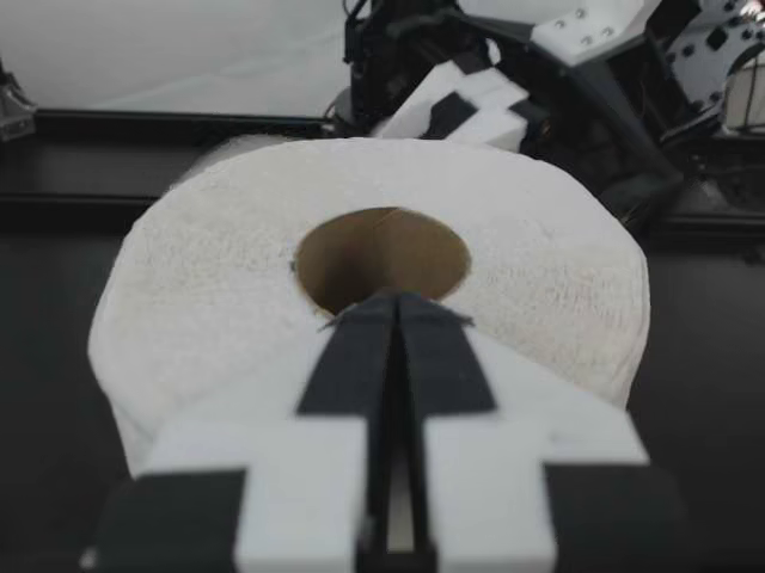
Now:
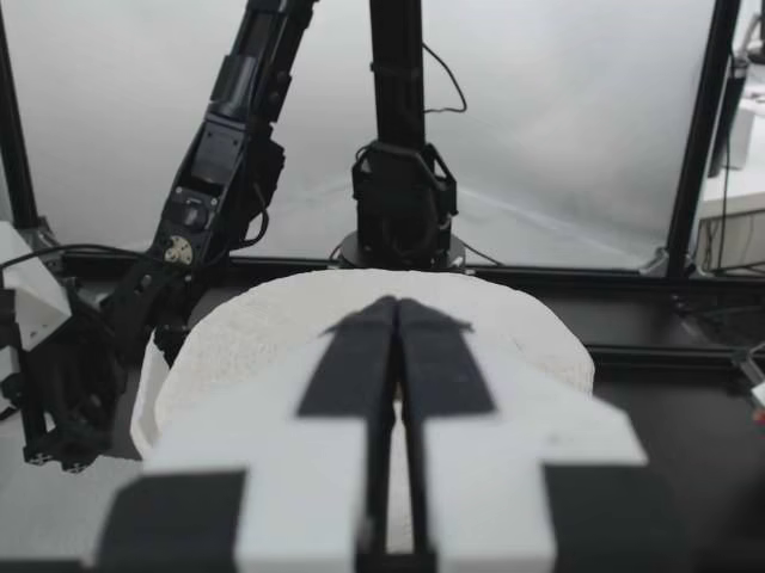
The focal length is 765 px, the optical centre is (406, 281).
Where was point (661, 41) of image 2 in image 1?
out of view
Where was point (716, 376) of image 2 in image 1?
[737, 244]
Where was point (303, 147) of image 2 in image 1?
out of view
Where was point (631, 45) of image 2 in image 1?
out of view
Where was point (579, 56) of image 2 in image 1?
out of view
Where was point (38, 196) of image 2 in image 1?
[2, 49]
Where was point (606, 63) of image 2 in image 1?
out of view
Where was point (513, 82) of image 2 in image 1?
out of view
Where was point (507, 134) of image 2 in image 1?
out of view
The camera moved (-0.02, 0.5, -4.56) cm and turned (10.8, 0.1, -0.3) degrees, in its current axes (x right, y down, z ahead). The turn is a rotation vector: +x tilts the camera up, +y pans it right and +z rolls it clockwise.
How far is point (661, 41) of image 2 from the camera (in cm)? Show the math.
Same point in image 1: out of view, so can't triangulate
Depth by eye ≈ 76.0 cm
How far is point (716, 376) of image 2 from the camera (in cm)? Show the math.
Same point in image 1: (737, 244)
Lens distortion: small
Corrected for the turn = (737, 244) rotated by (-10.8, -0.1, 0.3) degrees = (738, 391)
Shift in x = 738 − 716 = 22 px
Pixels from centre = 738 − 406 = 332 px
Depth = (focal length × move right − pixels from centre × move ahead) / shift = (765 × (-0.02) − 332 × (-4.56)) / 22 = (-15.3 − (-1513.92)) / 22 = 1498.62 / 22 = 68.1 cm
